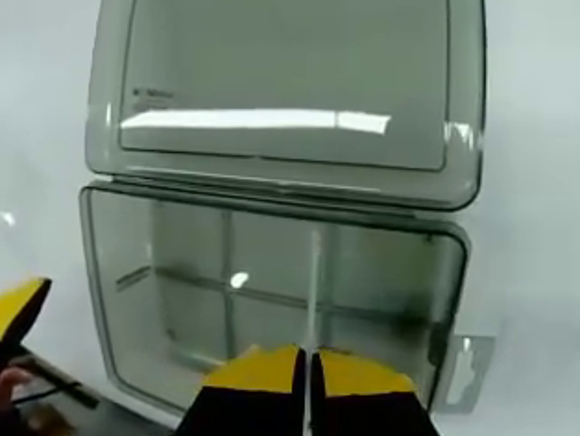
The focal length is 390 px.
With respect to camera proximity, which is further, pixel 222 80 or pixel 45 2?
pixel 45 2

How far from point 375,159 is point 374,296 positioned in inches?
2.78

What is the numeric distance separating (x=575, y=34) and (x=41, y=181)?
327mm

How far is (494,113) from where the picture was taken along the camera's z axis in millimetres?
138

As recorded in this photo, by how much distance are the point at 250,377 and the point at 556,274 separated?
0.136 metres

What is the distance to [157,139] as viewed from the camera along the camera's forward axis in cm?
15.9

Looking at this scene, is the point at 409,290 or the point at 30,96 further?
the point at 30,96

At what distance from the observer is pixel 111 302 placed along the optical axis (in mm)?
184

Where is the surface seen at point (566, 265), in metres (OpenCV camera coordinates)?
(0.120, 0.024, 0.140)

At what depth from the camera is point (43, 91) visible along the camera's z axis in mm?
222

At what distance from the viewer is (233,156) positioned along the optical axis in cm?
14.7

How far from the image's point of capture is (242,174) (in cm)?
14.3

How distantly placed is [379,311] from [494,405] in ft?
0.279

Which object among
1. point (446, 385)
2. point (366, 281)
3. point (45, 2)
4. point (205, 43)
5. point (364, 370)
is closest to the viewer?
point (364, 370)

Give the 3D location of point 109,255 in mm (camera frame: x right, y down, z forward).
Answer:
(-89, 20, 180)

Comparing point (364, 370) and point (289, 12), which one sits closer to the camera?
point (364, 370)

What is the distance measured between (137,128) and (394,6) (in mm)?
119

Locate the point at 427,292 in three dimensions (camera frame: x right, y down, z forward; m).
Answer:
(0.060, 0.034, 0.163)

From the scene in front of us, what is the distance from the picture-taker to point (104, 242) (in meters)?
0.175

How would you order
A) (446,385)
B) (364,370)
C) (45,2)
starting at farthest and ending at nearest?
1. (45,2)
2. (446,385)
3. (364,370)

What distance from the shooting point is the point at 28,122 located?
23.5 centimetres

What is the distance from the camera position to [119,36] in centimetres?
15.6

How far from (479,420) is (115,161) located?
0.222 m
